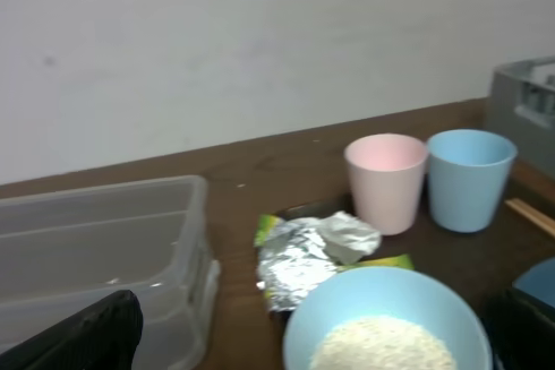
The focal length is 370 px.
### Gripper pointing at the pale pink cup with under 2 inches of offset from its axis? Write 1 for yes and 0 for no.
0

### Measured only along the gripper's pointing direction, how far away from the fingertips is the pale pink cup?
around 11.0 inches

